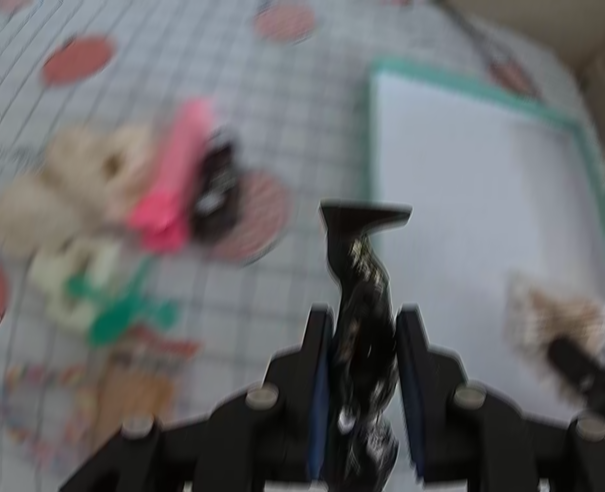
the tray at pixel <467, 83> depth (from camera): 14.8 in
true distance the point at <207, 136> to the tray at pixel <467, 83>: 10.6 in
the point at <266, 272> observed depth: 10.6 in
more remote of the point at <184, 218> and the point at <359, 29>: the point at <359, 29>
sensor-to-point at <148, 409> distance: 8.3 in
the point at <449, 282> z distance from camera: 11.5 in
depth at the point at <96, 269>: 9.1 in
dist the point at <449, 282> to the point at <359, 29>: 11.2 in
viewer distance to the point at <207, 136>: 11.8 in
